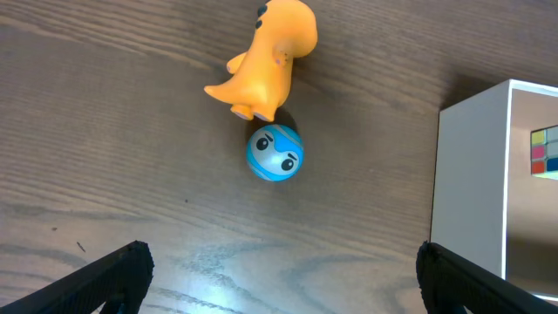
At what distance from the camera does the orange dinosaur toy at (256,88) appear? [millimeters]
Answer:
It's 276 mm away.
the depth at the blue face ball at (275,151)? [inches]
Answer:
Roughly 10.5 in.
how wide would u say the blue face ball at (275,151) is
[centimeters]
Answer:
5.5 cm wide.
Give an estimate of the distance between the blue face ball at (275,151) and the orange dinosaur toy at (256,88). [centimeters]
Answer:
Looks like 6.5 cm.
